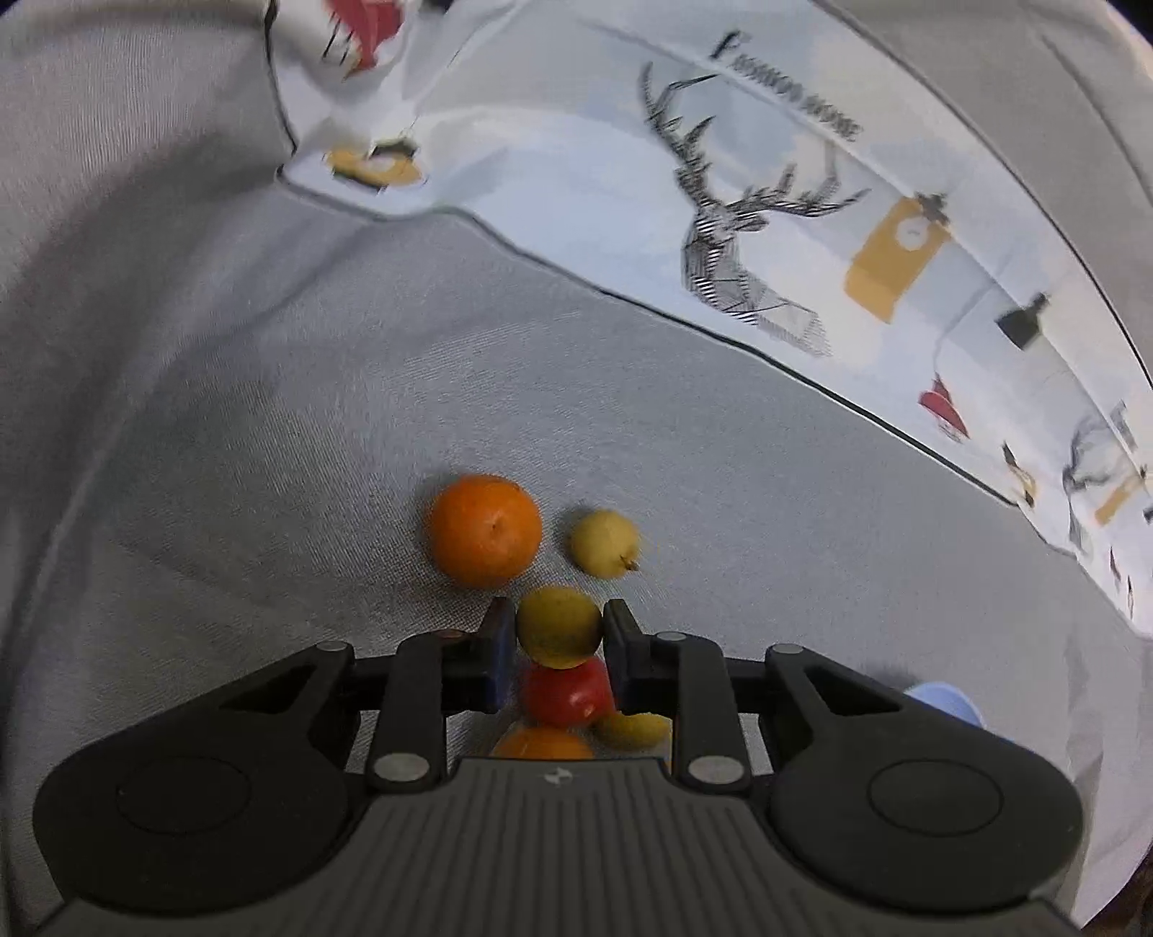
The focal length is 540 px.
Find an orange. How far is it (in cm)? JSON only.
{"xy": [487, 533], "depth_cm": 17.6}
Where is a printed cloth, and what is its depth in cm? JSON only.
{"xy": [757, 181], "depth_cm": 34.0}
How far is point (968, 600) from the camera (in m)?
0.309
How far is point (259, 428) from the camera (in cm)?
18.0
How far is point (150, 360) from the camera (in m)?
0.178
